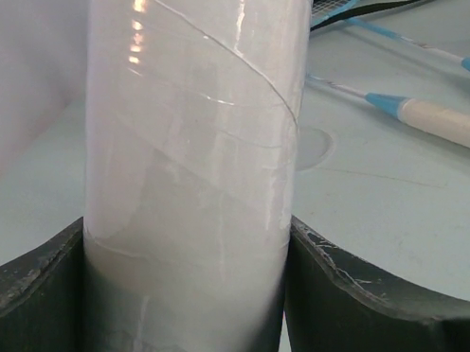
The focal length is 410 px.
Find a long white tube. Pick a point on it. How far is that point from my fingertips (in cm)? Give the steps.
Where the fingertips would meet: pixel (189, 220), depth ~ 14.9 cm
Long white tube: pixel (200, 7), depth ~ 8.7 cm
Ahead = object depth - fingertip depth = 8.7 - 14.9 = -6.2 cm
Right of the fingertips ~ 0.3 cm
Down from the fingertips ~ -5.3 cm
Total distance = sqrt(ahead**2 + right**2 + down**2) = sqrt((-6.2)**2 + 0.3**2 + (-5.3)**2) = 8.2 cm
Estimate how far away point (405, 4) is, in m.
0.537
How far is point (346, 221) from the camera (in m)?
0.351
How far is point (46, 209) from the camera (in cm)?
53.6
